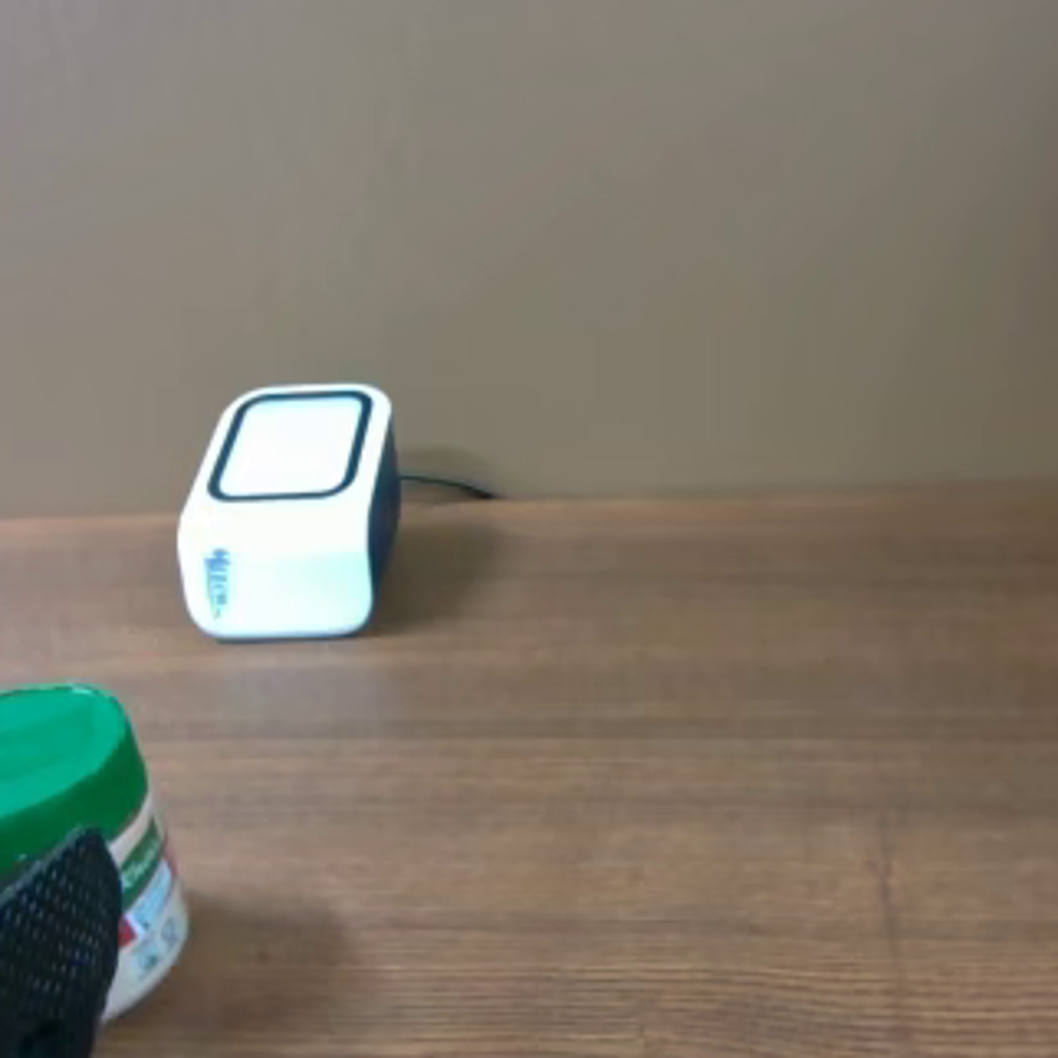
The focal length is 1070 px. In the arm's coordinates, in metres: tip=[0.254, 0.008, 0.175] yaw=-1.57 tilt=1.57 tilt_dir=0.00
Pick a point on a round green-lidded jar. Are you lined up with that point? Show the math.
Round green-lidded jar: at (21, 770)
Going straight down, the gripper lands: below the image
Offset right in the image ≈ -0.173 m
Offset up in the image ≈ 0.158 m
Image right, in the arm's axes = (cos(yaw), sin(yaw)) = (cos(-1.57), sin(-1.57)) = (0.001, -1.000)
Image up, in the arm's axes = (-sin(yaw), cos(yaw)) = (1.000, 0.001)
Move = offset right × image right + offset up × image up = -0.173 × (0.001, -1.000) + 0.158 × (1.000, 0.001) = (0.158, 0.173) m
New position = tip + move = (0.254, 0.008) + (0.158, 0.173) = (0.412, 0.181) m
Length of the move = √(0.158² + 0.173²) = 0.234 m
Lined up (within 0.02 m)? 0.234 ≥ 0.02, so no
